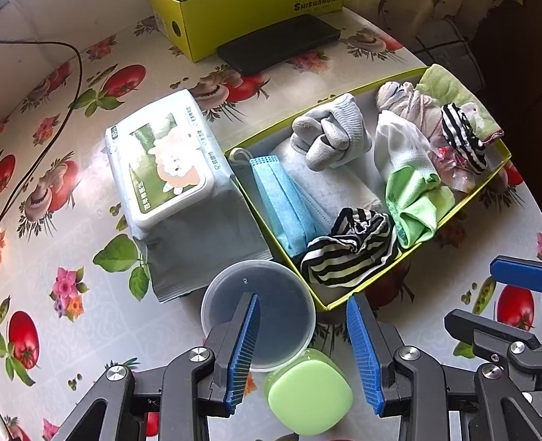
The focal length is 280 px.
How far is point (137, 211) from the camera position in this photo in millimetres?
182

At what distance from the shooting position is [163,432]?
49mm

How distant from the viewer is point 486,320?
0.330 feet

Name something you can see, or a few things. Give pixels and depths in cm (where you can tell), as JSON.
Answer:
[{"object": "clear plastic tub", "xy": [278, 315]}, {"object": "small green case", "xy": [310, 393], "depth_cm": 14.6}, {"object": "black cable", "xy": [43, 154]}, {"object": "dark phone", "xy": [280, 45], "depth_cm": 32.0}, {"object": "tall yellow-green carton", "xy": [257, 8], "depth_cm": 30.0}]

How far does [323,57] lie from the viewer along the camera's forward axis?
0.323m

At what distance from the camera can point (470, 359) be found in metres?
0.196

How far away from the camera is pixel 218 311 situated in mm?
167

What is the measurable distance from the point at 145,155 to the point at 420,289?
0.258 meters

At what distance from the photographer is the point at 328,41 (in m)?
0.332

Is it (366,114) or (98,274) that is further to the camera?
(366,114)

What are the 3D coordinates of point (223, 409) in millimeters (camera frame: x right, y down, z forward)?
(-15, 53, 66)

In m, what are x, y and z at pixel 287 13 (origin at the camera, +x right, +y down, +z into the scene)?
(0.016, -0.305, 0.334)

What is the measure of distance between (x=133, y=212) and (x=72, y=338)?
163 millimetres

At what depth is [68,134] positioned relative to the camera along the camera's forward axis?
0.296 meters

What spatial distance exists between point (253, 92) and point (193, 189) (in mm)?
174

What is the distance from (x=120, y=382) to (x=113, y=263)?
7.97 inches

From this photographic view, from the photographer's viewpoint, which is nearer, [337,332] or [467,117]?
[337,332]
